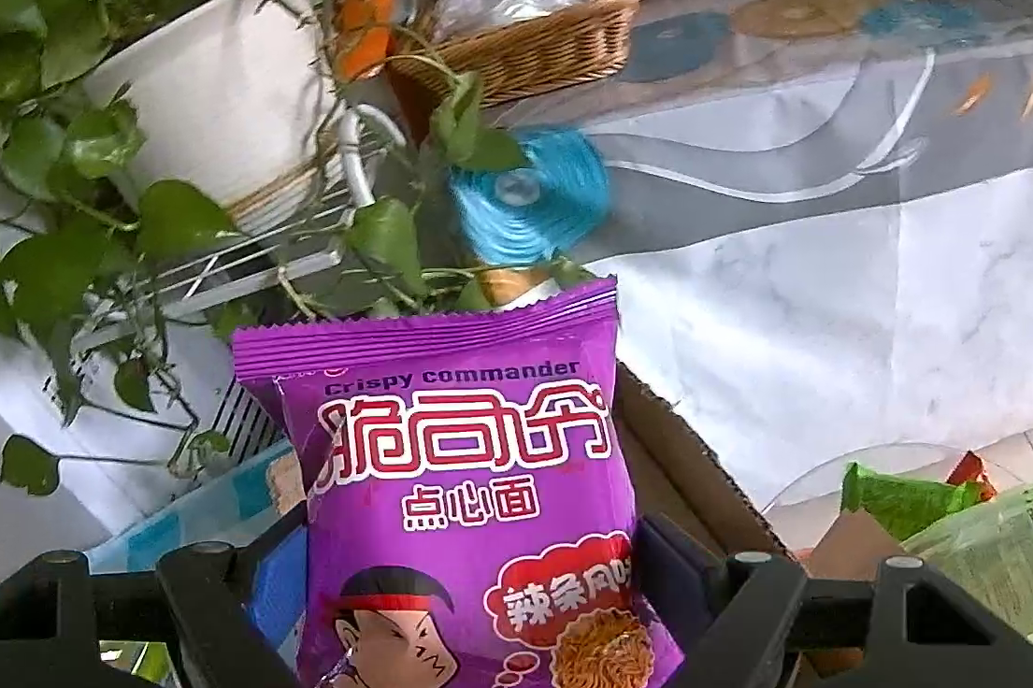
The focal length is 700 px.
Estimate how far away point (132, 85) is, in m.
0.335
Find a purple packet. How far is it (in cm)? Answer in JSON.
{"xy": [469, 494], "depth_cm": 11.8}
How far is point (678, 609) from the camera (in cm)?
10.2
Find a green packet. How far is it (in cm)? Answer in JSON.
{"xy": [901, 503], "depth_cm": 43.5}
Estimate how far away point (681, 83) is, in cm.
42.3
